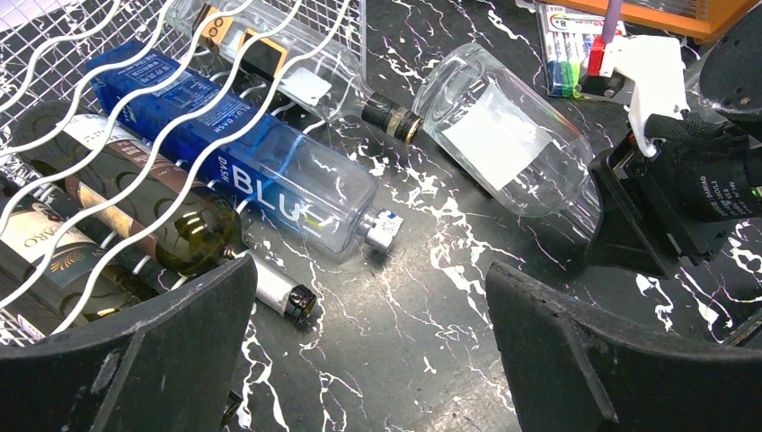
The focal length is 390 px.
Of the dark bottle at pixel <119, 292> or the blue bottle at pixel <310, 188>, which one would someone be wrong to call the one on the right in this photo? The dark bottle
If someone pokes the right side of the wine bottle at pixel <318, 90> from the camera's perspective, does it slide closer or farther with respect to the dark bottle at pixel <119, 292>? Closer
